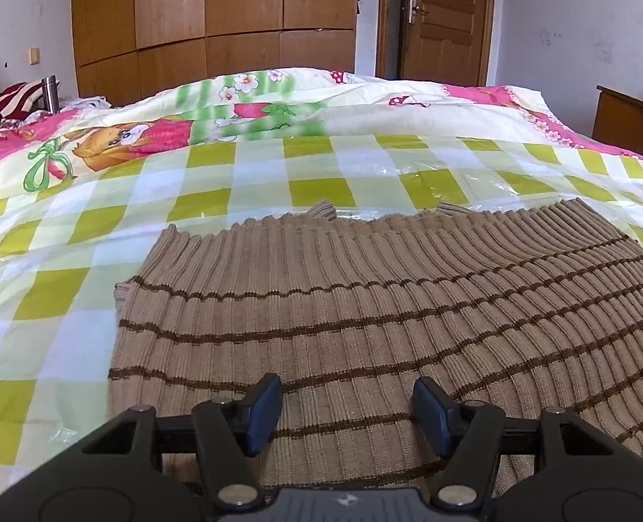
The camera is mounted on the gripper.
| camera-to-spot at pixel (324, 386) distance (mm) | 147 |
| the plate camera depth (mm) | not in view |
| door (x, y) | (444, 15) |
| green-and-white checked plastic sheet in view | yes |
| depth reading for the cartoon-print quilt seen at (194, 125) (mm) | 471 |
